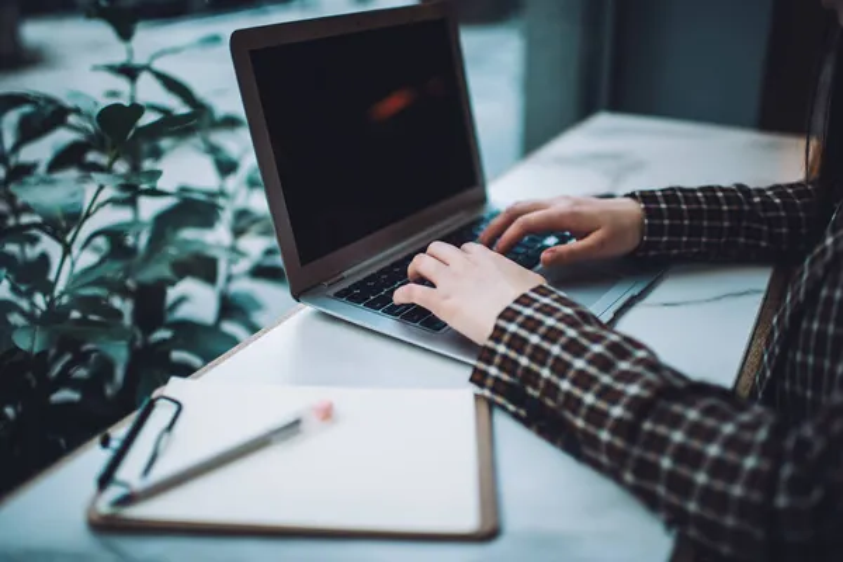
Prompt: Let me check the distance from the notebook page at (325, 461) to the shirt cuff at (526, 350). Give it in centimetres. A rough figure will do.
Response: 15cm

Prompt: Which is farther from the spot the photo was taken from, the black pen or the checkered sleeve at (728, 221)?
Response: the checkered sleeve

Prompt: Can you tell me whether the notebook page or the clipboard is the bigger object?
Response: the clipboard

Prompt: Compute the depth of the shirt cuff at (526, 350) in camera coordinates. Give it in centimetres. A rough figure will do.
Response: 75cm

